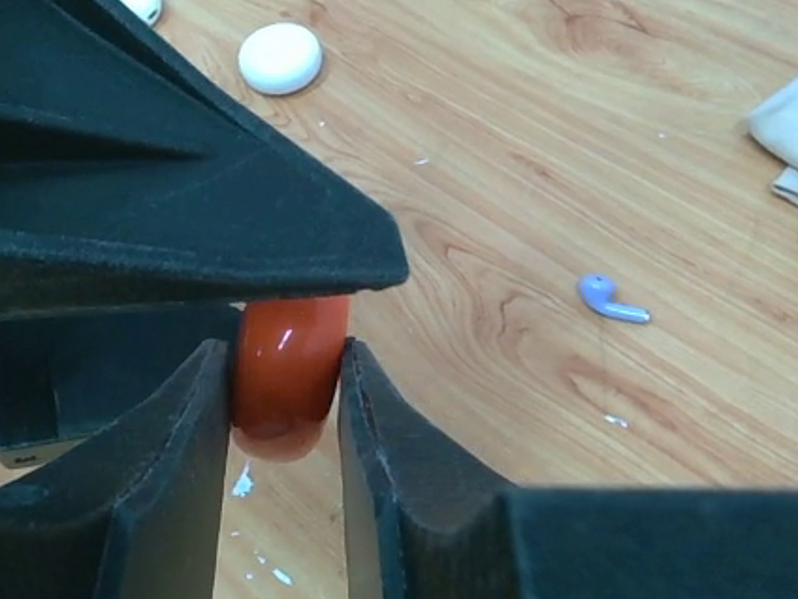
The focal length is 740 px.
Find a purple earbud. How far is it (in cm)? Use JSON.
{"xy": [595, 289], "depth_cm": 33.2}
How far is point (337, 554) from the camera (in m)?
0.293
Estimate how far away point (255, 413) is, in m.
0.138
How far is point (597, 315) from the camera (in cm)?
33.3
